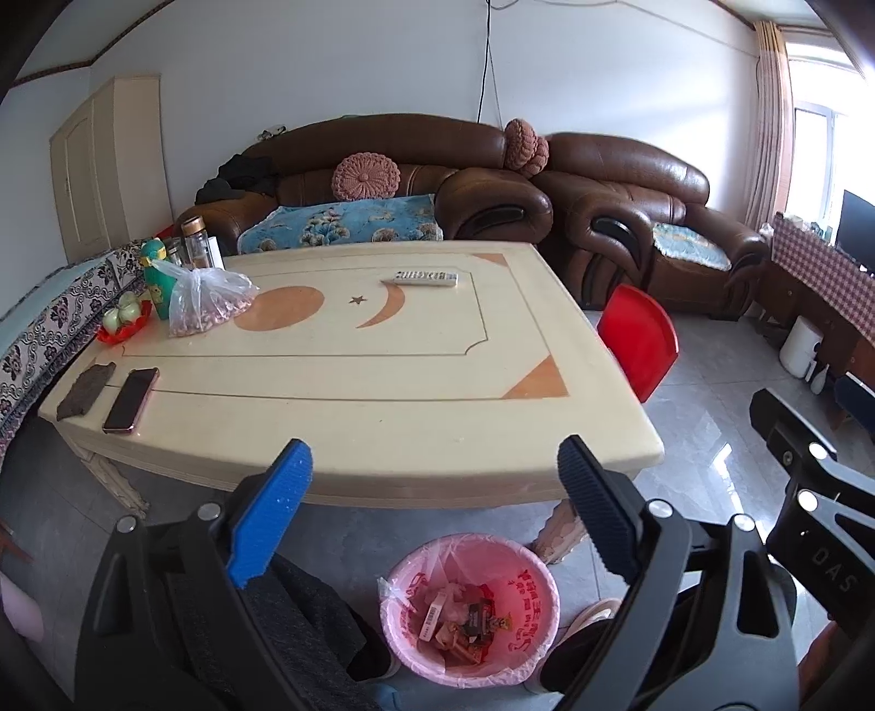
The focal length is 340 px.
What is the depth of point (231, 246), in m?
1.342
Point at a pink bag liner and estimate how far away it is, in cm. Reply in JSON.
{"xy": [520, 552], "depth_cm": 44.2}
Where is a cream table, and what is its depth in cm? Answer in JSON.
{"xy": [383, 438], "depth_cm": 39.3}
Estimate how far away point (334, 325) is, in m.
0.597
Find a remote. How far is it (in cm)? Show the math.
Location: (427, 278)
Edges: (393, 277), (458, 279)
Span in the image = √((458 - 393)² + (279 - 277)²) = 65 px
True span ≈ 14.1 cm
Distance = focal length · true span / span in the image = 340 · 14.1 / 65 = 73.8 cm
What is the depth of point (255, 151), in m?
1.598
